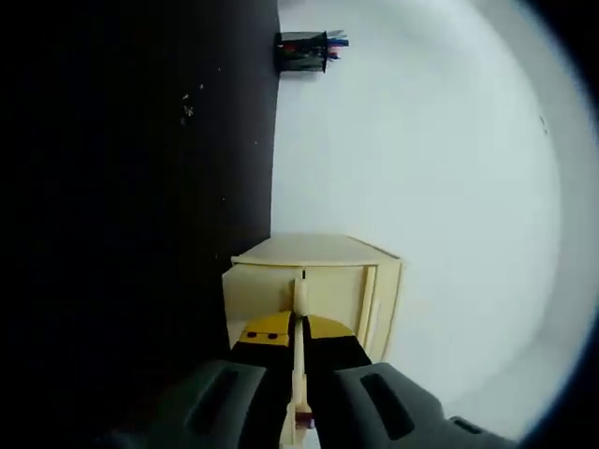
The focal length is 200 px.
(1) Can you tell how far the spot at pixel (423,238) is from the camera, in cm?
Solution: About 35.8 centimetres
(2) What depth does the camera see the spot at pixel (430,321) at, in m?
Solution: About 0.366 metres
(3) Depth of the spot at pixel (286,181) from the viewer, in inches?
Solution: About 14.2 inches
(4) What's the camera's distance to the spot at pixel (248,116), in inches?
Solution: About 7.1 inches
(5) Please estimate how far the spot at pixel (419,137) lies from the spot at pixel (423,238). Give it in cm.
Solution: About 22.0 centimetres
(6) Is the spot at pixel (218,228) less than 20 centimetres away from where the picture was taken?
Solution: Yep
